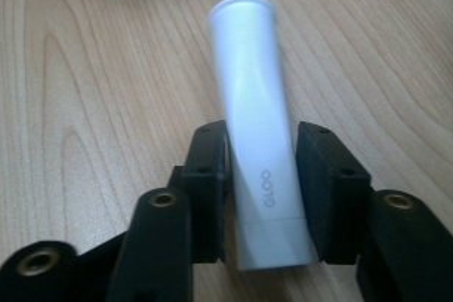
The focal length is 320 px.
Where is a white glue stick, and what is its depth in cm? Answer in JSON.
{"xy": [252, 92], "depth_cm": 9.3}
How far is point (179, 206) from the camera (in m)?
0.068
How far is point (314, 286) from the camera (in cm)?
9.7
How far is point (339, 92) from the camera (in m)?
0.126
